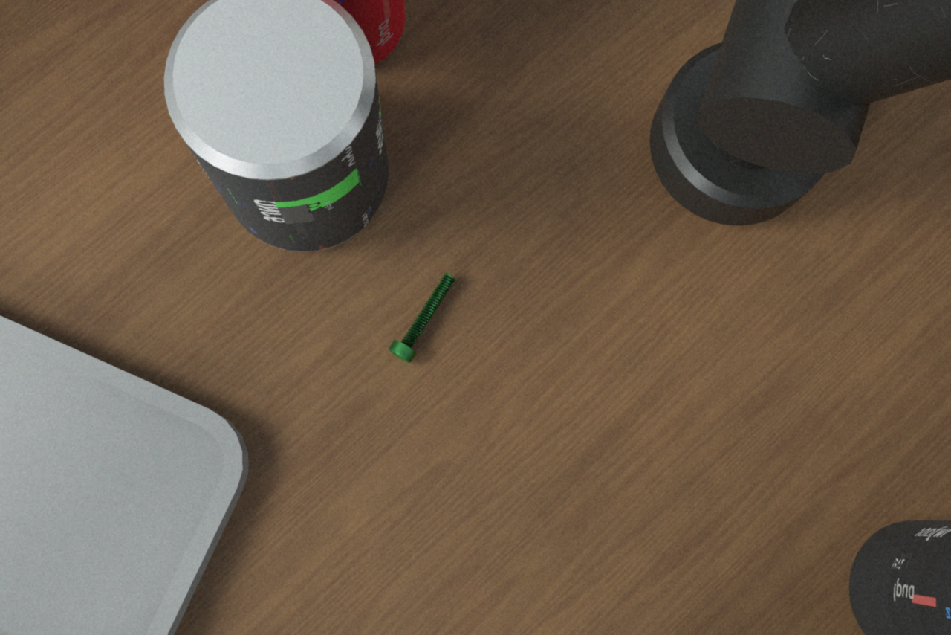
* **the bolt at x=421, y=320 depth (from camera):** 459 mm.
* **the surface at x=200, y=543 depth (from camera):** 432 mm.
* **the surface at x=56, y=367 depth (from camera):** 454 mm.
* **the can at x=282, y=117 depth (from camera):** 366 mm.
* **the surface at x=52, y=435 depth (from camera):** 449 mm.
